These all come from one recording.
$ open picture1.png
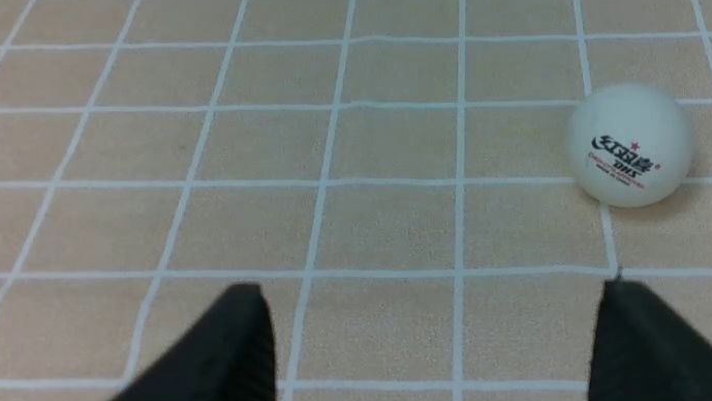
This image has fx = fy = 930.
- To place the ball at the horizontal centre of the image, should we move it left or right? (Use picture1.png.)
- left
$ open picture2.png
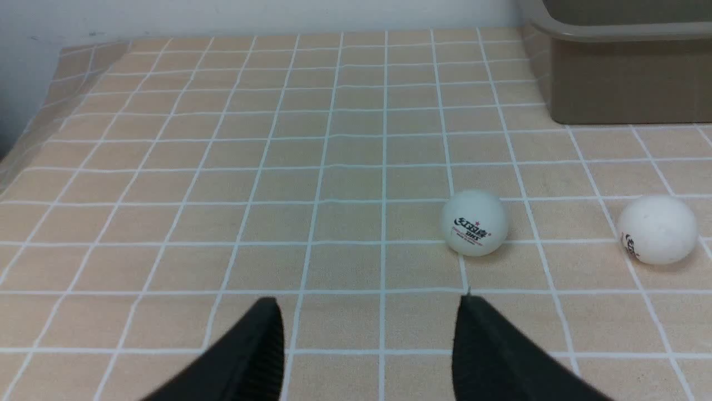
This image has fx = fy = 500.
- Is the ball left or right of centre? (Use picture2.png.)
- right
